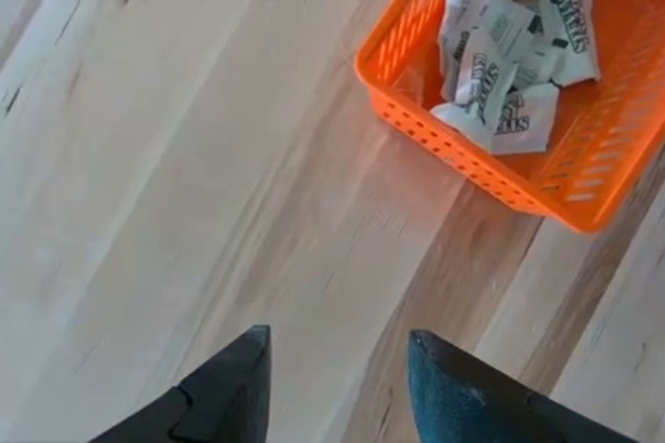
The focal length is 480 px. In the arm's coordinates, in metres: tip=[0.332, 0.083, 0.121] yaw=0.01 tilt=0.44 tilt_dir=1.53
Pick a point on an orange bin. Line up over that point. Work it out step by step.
Orange bin: pixel (662, 37)
Going straight down, the gripper lands at: (318, 333)
Gap right in the picture ≈ 0.159 m
Gap up in the picture ≈ 0.136 m
Picture right, in the arm's axes = (cos(yaw), sin(yaw)) = (cos(0.01), sin(0.01)) = (1.000, 0.010)
Picture up, in the arm's axes = (-sin(yaw), cos(yaw)) = (-0.010, 1.000)
Move = gap right × picture right + gap up × picture up = 0.159 × (1.000, 0.010) + 0.136 × (-0.010, 1.000) = (0.158, 0.138) m
Target = tip + move = (0.332, 0.083) + (0.158, 0.138) = (0.490, 0.221) m
Length of the move = √(0.158² + 0.138²) = 0.210 m
Already lined up (within 0.02 m)? 0.210 ≥ 0.02, so no
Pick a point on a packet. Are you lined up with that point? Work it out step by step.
Packet: pixel (528, 116)
Going straight down, the gripper lands at: (318, 333)
Gap right in the picture ≈ 0.099 m
Gap up in the picture ≈ 0.102 m
Picture right, in the arm's axes = (cos(yaw), sin(yaw)) = (cos(0.01), sin(0.01)) = (1.000, 0.010)
Picture up, in the arm's axes = (-sin(yaw), cos(yaw)) = (-0.010, 1.000)
Move = gap right × picture right + gap up × picture up = 0.099 × (1.000, 0.010) + 0.102 × (-0.010, 1.000) = (0.098, 0.103) m
Target = tip + move = (0.332, 0.083) + (0.098, 0.103) = (0.430, 0.186) m
Length of the move = √(0.098² + 0.103²) = 0.142 m
Lined up (within 0.02 m)? 0.142 ≥ 0.02, so no
